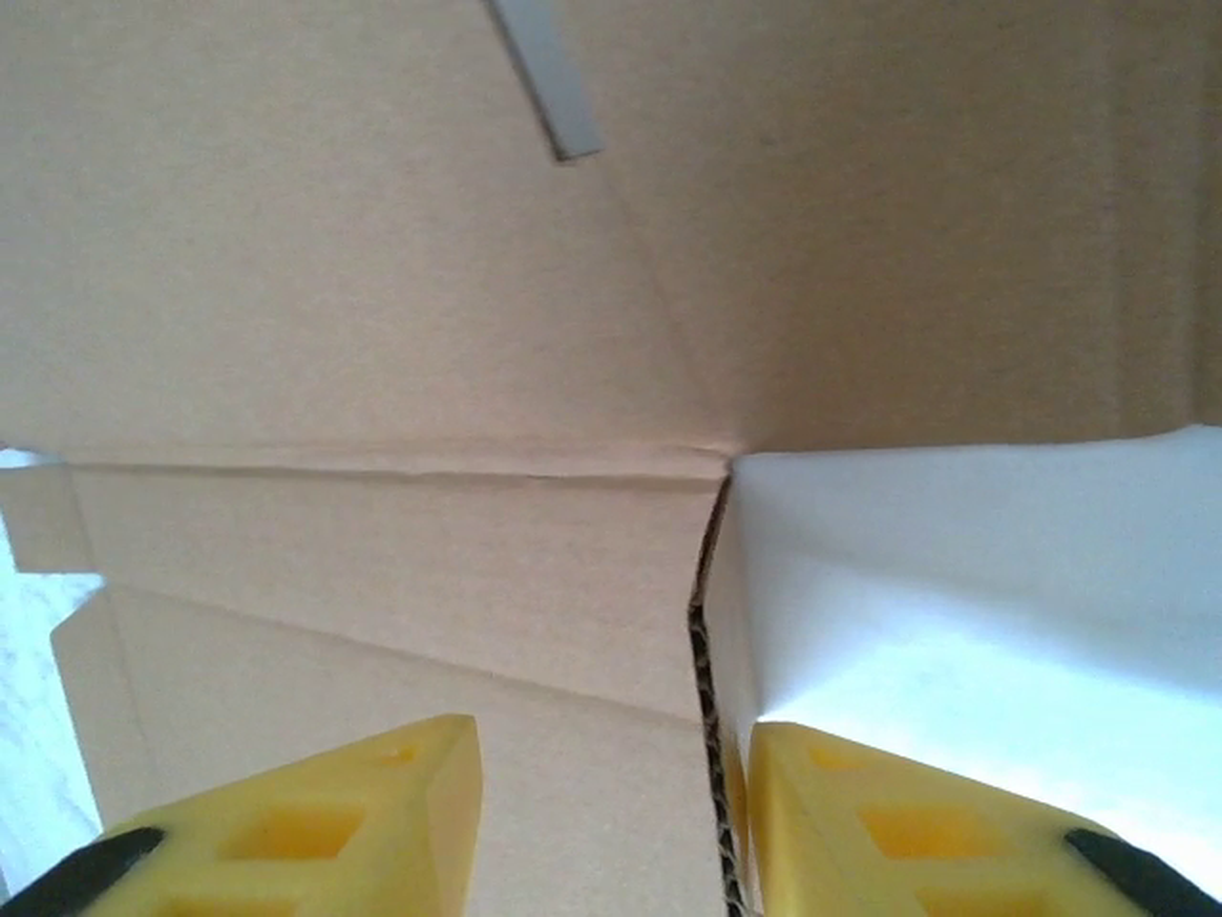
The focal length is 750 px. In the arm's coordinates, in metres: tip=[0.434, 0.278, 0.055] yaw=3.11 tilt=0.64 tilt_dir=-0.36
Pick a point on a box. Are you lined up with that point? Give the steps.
Box: at (396, 392)
Spot straight below the gripper: (732, 656)
Offset right in the picture: about -0.083 m
Offset up in the picture: about 0.034 m
Picture right, in the arm's axes = (cos(yaw), sin(yaw)) = (cos(3.11), sin(3.11)) = (-1.000, 0.032)
Picture up, in the arm's axes = (-sin(yaw), cos(yaw)) = (-0.032, -1.000)
Move = offset right * picture right + offset up * picture up = -0.083 * (-1.000, 0.032) + 0.034 * (-0.032, -1.000) = (0.082, -0.037) m
New position = tip + move = (0.434, 0.278) + (0.082, -0.037) = (0.516, 0.241) m
Distance to move = sqrt(0.082^2 + (-0.037)^2) = 0.090 m
Lined up (within 0.02 m)? 0.090 >= 0.02, so no
